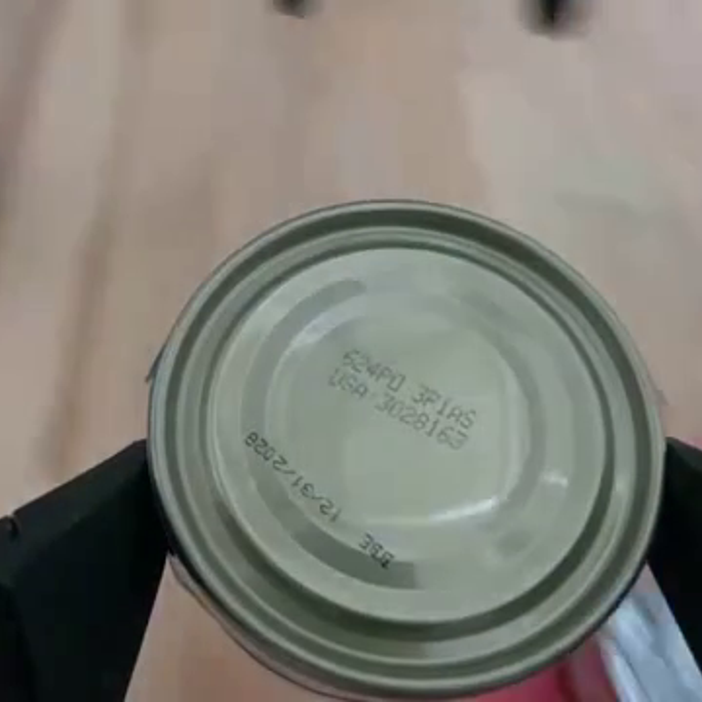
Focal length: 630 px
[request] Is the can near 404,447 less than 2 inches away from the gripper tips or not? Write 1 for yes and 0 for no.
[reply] 1
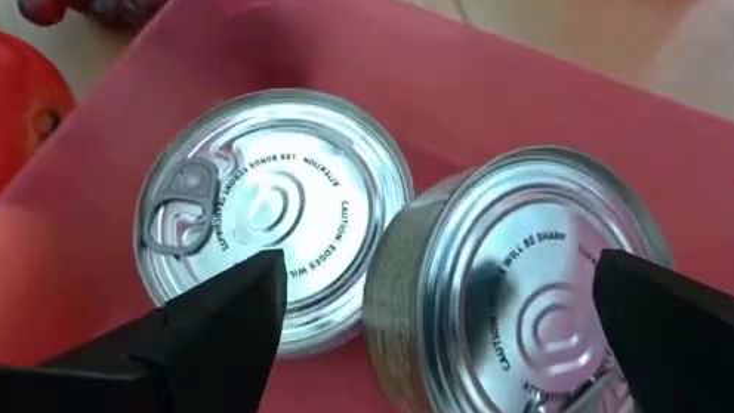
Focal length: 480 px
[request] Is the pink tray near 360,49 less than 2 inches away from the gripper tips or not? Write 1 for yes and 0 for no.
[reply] 0
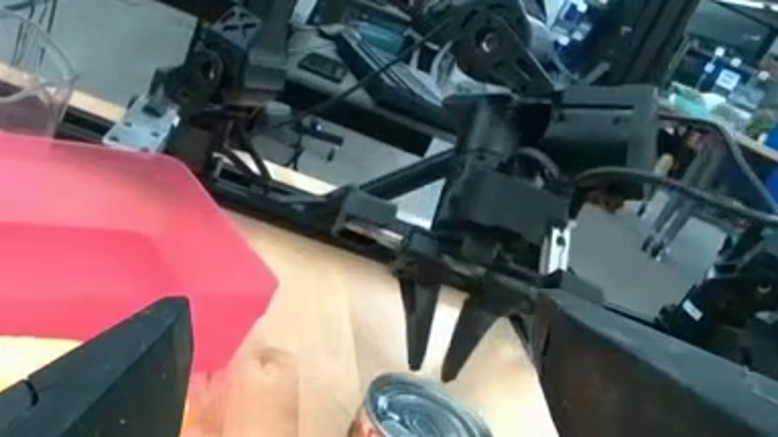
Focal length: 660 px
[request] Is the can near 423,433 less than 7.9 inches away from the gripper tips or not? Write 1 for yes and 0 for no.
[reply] 0
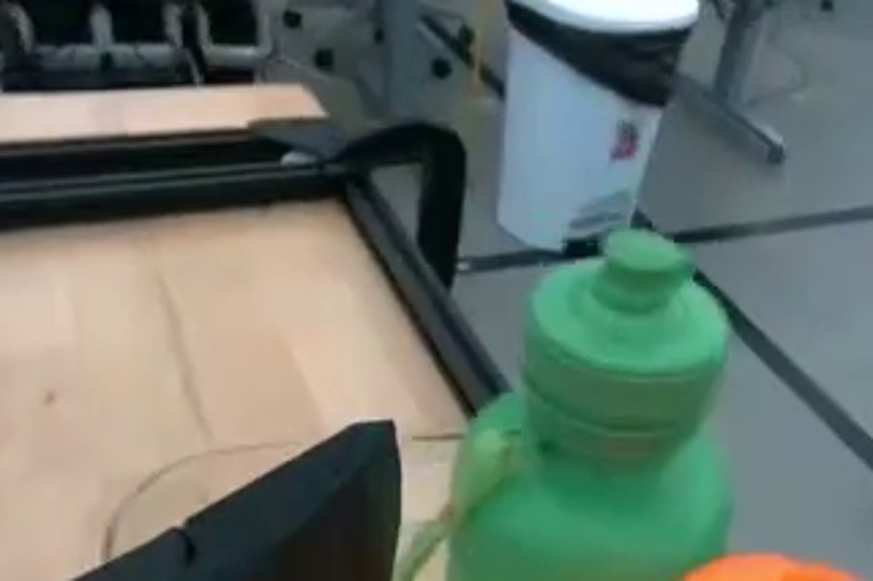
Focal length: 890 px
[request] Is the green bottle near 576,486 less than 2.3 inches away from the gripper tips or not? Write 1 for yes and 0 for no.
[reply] 0
